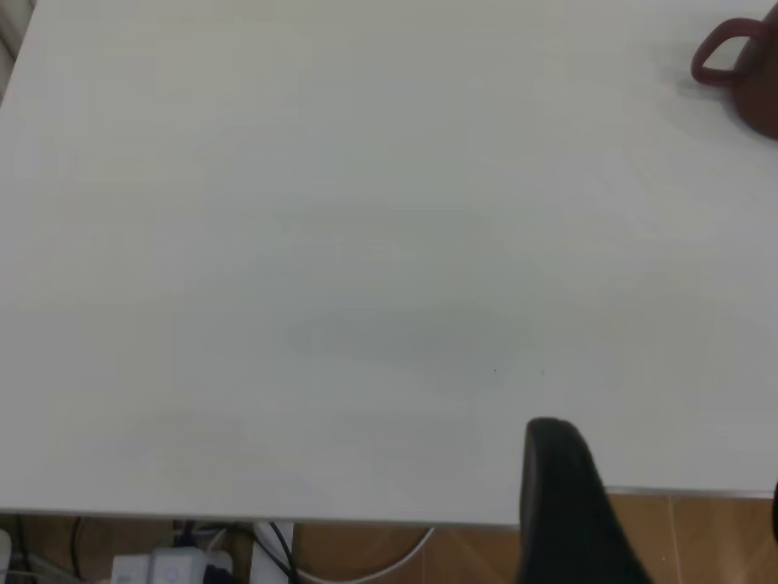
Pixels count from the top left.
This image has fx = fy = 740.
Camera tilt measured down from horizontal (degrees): 64 degrees
